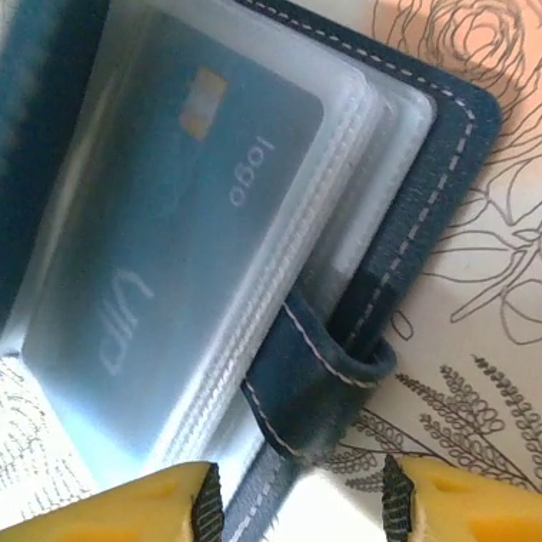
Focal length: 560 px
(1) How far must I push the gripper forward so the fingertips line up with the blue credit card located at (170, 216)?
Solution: around 2.7 cm
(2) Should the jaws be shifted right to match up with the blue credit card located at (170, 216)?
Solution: no
